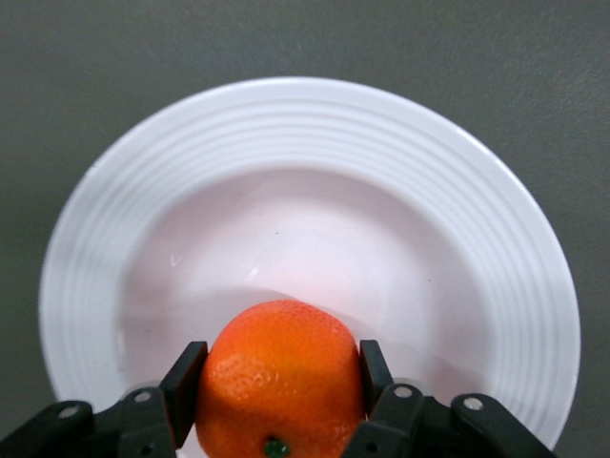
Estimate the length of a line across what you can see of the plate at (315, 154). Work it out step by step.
True span ~ 20.3 cm
Opposite edges: (54, 230), (570, 274)
Span in pixels = sqrt((570 - 54)**2 + (274 - 230)**2) = 518 px
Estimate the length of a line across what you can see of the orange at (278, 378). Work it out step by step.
True span ~ 5.8 cm
Opposite edges: (200, 378), (361, 378)
Span in pixels = 361 - 200 = 161 px
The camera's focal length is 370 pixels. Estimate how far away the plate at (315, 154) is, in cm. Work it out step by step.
Depth = focal length * true span / span in pixels = 370 * 20.3 / 518 = 14.5 cm
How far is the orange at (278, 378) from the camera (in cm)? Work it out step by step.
Depth = focal length * true span / span in pixels = 370 * 5.8 / 161 = 13.3 cm
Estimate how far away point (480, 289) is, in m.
0.146
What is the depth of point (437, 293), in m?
0.157
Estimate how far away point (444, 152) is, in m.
0.132
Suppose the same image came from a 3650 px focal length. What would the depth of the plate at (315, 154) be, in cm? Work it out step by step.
Depth = focal length * true span / span in pixels = 3650 * 20.3 / 518 = 143.0 cm
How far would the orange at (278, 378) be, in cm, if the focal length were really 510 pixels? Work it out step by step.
Depth = focal length * true span / span in pixels = 510 * 5.8 / 161 = 18.4 cm
